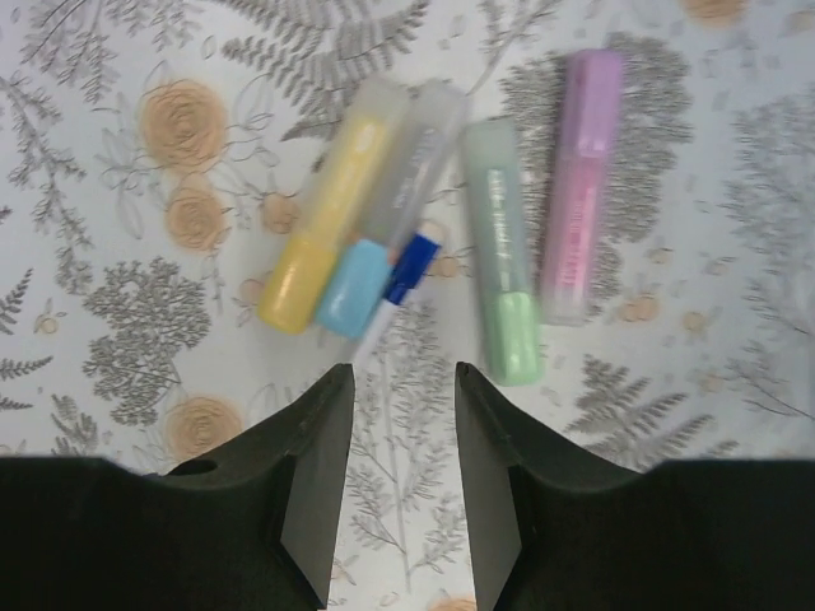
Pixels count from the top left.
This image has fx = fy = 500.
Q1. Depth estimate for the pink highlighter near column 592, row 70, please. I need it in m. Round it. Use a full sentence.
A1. The camera is separated from the pink highlighter near column 592, row 70 by 0.20 m.

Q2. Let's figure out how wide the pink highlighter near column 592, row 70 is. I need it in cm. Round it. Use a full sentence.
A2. The true width of the pink highlighter near column 592, row 70 is 2 cm.

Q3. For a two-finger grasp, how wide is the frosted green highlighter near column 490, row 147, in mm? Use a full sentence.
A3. To fit around the frosted green highlighter near column 490, row 147, the fingers should spread 21 mm.

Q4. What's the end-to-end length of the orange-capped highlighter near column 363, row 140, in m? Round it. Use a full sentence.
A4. The span of the orange-capped highlighter near column 363, row 140 along its longest direction is 0.12 m.

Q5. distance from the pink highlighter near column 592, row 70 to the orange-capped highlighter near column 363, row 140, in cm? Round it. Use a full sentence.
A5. Measured point to point, the pink highlighter near column 592, row 70 and the orange-capped highlighter near column 363, row 140 are 10 cm apart.

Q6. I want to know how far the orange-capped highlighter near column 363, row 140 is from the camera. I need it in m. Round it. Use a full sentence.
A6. From where the picture was taken, the orange-capped highlighter near column 363, row 140 is about 0.21 m away.

